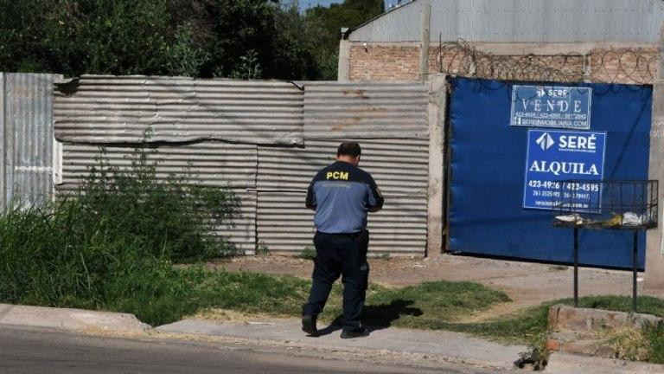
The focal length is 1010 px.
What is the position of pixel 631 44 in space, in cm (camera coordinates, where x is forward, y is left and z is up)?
(2678, -797, 378)

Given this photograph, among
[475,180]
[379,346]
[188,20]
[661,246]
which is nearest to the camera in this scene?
[379,346]

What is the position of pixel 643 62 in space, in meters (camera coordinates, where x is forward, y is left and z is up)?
(23.97, -7.42, 2.95)

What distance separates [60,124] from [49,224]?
2.68 m

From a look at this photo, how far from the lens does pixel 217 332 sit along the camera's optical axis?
8570mm

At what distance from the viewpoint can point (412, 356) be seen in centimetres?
788

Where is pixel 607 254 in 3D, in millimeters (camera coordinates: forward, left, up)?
(11891, -3253, -802)

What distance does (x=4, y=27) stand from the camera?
13.8 meters

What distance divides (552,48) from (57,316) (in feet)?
68.3

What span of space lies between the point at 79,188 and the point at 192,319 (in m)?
3.92

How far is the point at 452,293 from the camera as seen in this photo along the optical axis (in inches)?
403

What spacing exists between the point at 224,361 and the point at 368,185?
185cm

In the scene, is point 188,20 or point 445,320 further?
point 188,20

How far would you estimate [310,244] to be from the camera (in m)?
12.6

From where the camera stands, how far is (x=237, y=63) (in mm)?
22516

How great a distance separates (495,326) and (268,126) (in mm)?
4667

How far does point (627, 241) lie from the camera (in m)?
11.7

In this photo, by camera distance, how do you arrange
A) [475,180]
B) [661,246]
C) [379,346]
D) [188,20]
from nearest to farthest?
[379,346]
[661,246]
[475,180]
[188,20]

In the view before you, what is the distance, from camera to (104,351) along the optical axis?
796cm

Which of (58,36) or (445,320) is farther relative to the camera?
(58,36)

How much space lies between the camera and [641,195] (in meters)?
9.37

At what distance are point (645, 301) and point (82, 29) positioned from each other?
7983 millimetres

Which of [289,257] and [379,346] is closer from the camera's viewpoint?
[379,346]
